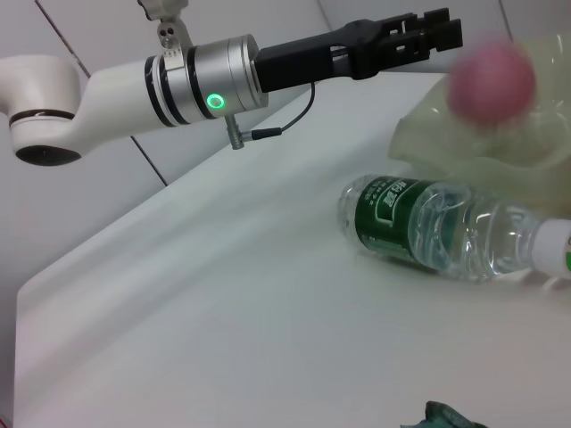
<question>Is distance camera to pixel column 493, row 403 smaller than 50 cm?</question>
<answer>Yep</answer>
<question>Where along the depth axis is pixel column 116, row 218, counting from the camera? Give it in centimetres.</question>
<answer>About 86.0 cm from the camera.</answer>
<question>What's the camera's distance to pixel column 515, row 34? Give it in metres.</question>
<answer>Maybe 0.558 m.</answer>
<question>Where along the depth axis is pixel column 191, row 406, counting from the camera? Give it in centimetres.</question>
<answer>It's about 38.6 cm away.</answer>
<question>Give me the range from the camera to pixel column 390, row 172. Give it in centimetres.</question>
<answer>The depth is 53.3 cm.</answer>
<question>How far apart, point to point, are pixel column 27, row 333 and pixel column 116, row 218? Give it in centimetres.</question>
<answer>It's about 27.1 cm.</answer>
